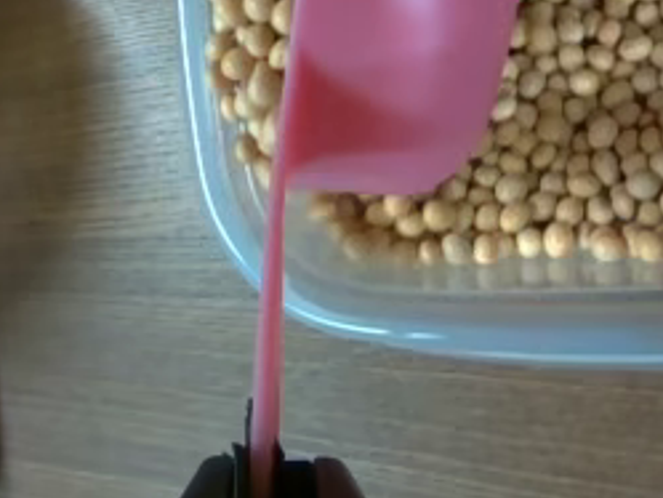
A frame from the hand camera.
> Hey, which is nearer the camera, pixel (427, 35) or pixel (597, 113)? Reply in plain English.
The nearer one is pixel (427, 35).
> From the camera, how far is pixel (22, 46), in inches? Reply in plain English.
I'd estimate 11.5 in.
> What distance separates pixel (153, 470) from the camera, in inches? Reply in plain English.
Somewhere near 11.5 in.
> I want the one farther from the camera, pixel (342, 278) or pixel (30, 267). Reply in plain English.
Pixel (30, 267), by depth.
> Distance of pixel (589, 41) from the lens, in inches? Reply in plain English.
7.1 in, roughly.
